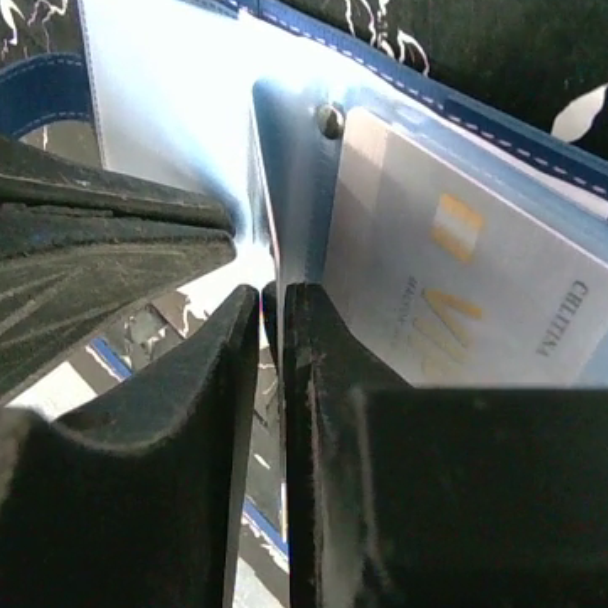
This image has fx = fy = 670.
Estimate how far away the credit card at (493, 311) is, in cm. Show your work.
Physical size ≈ 5.4 cm
Opposite edges: (333, 211), (582, 368)
Size in pixels = √((582 − 333)² + (368 − 211)²) = 294 px
Depth = focal length × physical size / size in pixels = 670 × 5.4 / 294 = 12.3 cm
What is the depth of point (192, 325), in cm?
22.1
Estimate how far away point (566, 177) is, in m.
0.097
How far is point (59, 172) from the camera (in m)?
0.135
